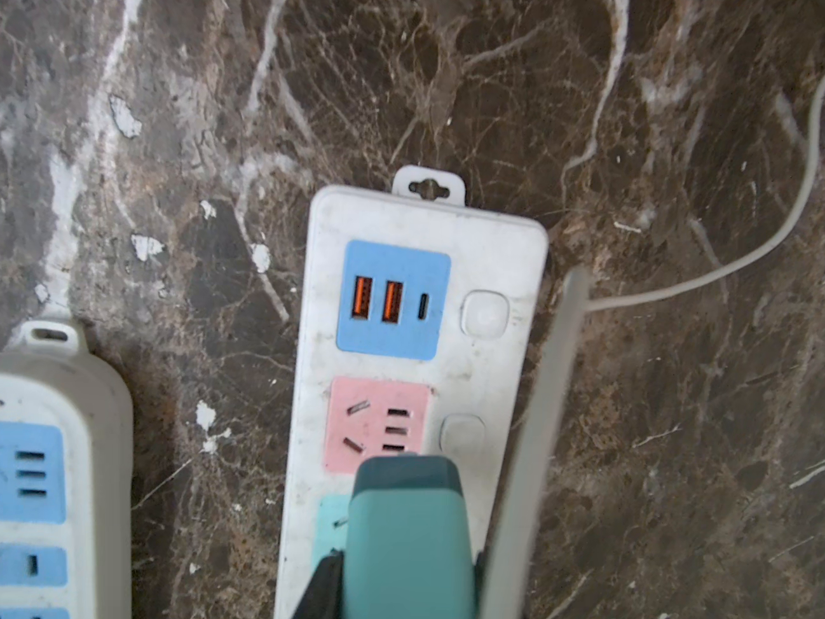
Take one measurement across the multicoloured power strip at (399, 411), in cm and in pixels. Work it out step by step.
True span: about 7.6 cm
Edge pixels: (293, 402), (510, 422)
Apparent span = sqrt((510 - 293)^2 + (422 - 402)^2) = 218 px
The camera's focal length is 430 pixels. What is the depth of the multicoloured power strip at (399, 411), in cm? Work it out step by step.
Distance from the camera = focal length * true span / apparent span = 430 * 7.6 / 218 = 15.0 cm
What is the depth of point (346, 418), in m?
0.146
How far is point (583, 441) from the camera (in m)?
0.196
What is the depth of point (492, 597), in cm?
7.7
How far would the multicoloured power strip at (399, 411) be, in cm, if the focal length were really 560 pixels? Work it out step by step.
Distance from the camera = focal length * true span / apparent span = 560 * 7.6 / 218 = 19.5 cm
